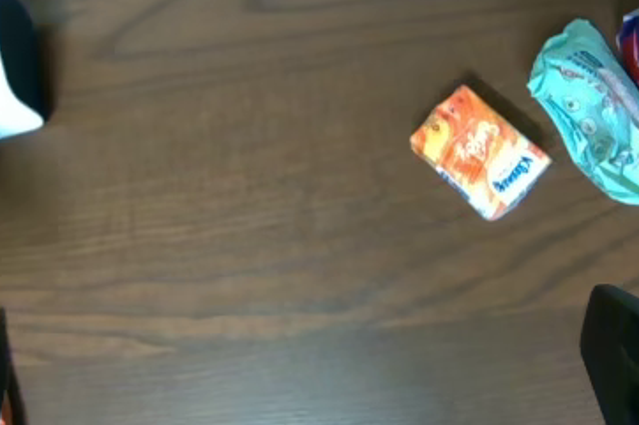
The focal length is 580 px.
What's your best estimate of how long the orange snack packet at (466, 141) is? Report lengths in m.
Around 0.076 m, longest side.

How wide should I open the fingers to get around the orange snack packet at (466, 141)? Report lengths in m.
Maybe 0.052 m.

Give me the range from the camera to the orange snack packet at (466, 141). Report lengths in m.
Close to 0.363 m.

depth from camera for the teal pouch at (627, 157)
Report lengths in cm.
Its depth is about 32.8 cm.

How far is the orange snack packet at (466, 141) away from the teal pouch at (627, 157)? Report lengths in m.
0.089 m

